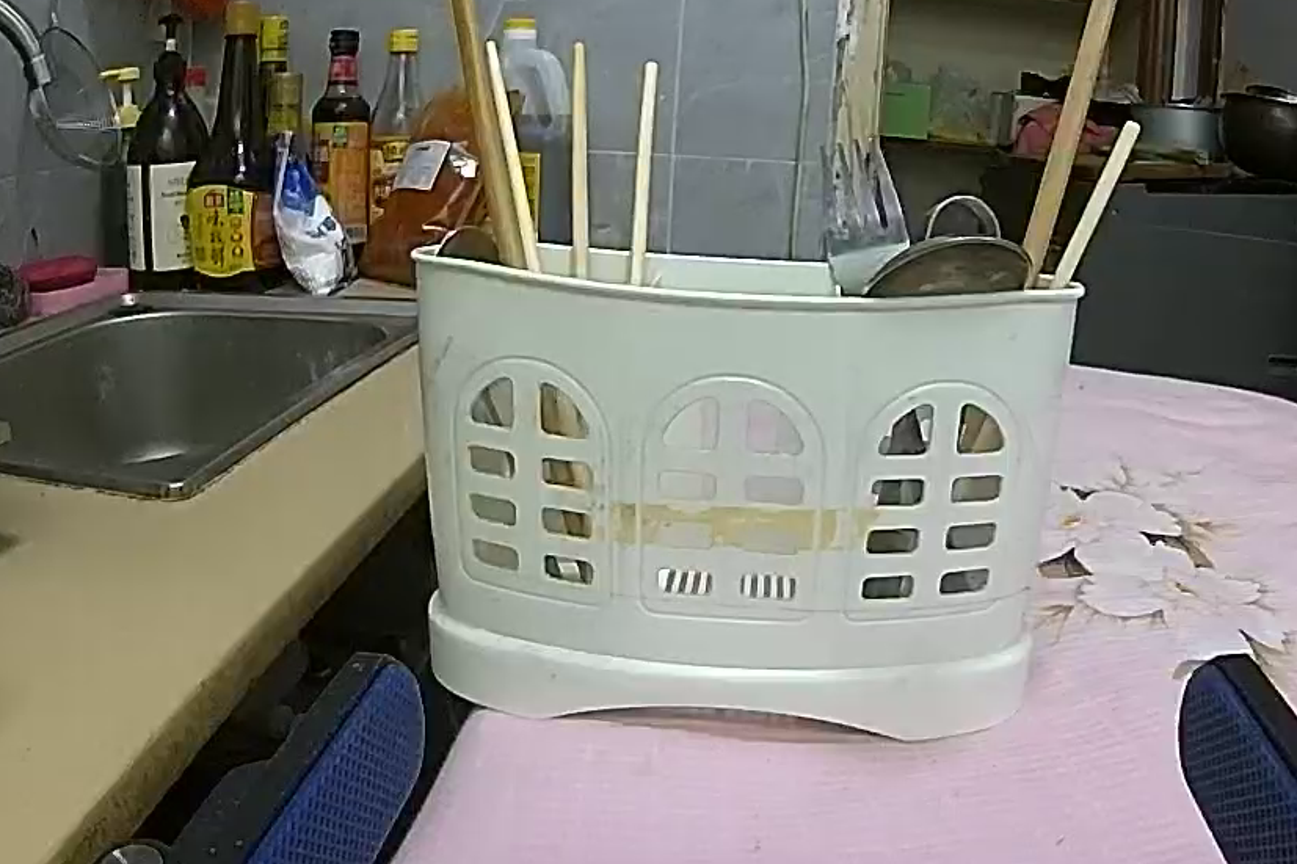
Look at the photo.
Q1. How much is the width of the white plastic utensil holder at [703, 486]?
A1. 17.3cm, roughly.

